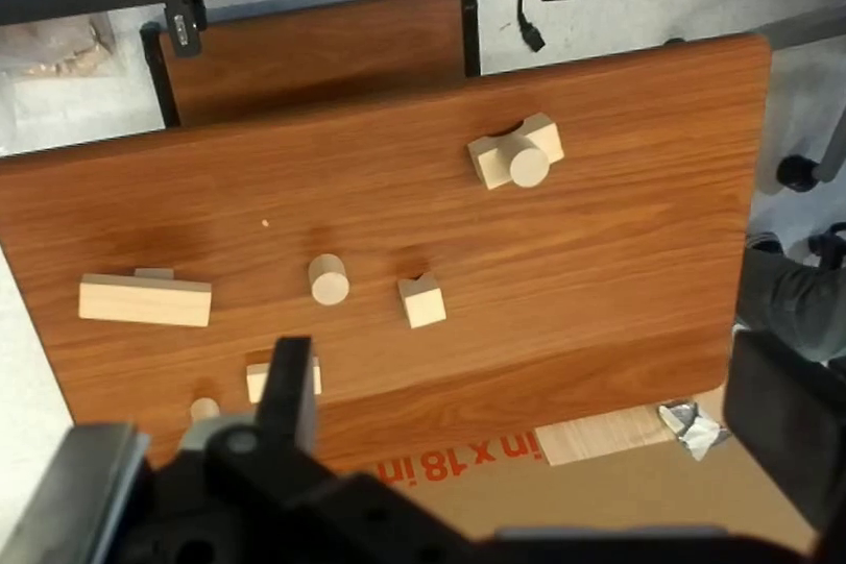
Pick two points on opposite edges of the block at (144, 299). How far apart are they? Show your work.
Physical size: about 9.0 cm
Edge pixels: (80, 295), (210, 304)
Size in the image = sqrt((210 - 80)^2 + (304 - 295)^2) = 130 px
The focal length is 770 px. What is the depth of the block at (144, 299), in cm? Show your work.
Distance = focal length * physical size / size in the image = 770 * 9.0 / 130 = 53.3 cm
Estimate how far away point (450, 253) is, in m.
0.630
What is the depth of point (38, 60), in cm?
117.6
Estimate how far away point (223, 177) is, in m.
0.557
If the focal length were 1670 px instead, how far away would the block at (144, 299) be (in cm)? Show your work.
Distance = focal length * physical size / size in the image = 1670 * 9.0 / 130 = 115.6 cm
